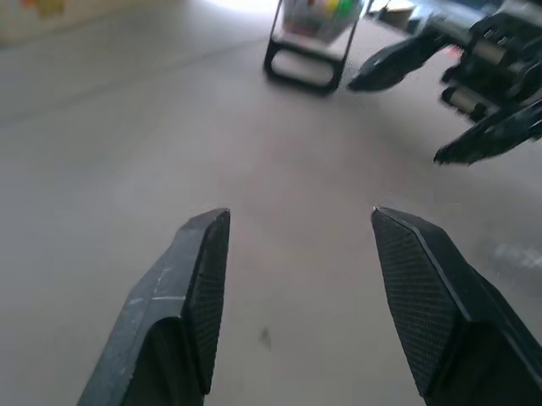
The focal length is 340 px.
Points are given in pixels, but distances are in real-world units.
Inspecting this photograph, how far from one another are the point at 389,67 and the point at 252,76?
0.12 meters

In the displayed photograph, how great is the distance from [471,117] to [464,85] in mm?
22

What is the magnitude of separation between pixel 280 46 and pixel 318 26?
3.8cm

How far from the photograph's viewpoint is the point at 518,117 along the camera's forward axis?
18.7 centimetres

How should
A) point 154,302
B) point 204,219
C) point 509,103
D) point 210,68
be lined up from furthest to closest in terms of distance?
point 210,68 → point 509,103 → point 204,219 → point 154,302

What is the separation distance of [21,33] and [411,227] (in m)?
0.32

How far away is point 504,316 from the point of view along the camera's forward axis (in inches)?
2.27

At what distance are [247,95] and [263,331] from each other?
208mm

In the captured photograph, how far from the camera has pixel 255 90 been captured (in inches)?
11.33

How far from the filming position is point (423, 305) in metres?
0.07

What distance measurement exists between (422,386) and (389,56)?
0.24m

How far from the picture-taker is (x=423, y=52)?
25.0cm

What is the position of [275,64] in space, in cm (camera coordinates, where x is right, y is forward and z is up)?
(0.5, 32.0, 13.4)

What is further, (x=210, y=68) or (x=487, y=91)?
(x=210, y=68)

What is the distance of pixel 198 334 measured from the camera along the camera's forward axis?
0.06 m

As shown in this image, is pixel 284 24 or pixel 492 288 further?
pixel 284 24

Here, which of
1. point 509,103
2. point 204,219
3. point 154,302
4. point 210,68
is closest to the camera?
point 154,302

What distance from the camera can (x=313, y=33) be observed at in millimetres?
308

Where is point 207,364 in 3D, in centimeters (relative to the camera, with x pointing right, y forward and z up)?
(-1.3, 6.8, -3.3)

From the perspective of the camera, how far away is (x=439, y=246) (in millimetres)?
70

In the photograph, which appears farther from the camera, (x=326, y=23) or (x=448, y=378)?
(x=326, y=23)

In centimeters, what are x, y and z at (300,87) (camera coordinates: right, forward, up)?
(2.7, 31.2, 10.9)

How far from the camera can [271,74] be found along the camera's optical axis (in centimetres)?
31.5
